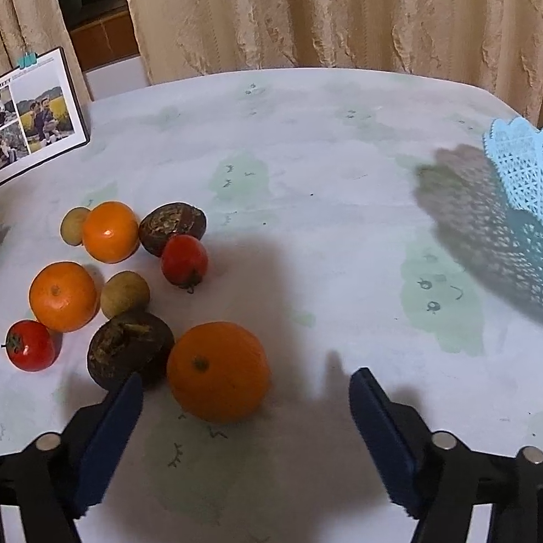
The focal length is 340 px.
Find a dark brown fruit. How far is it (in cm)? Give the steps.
Position in the image: (178, 218)
Opposite edges: (140, 240), (203, 213)
Apparent size = sqrt((203 - 140)^2 + (240 - 213)^2) = 69 px
Physical size: about 4.2 cm
Distance = focal length * physical size / apparent size = 340 * 4.2 / 69 = 20.7 cm
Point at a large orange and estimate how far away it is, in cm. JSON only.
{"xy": [218, 366], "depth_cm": 11.5}
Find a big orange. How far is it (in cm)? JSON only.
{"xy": [111, 225], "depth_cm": 19.0}
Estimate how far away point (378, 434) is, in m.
0.081
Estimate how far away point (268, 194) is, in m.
0.229
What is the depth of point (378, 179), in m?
0.226
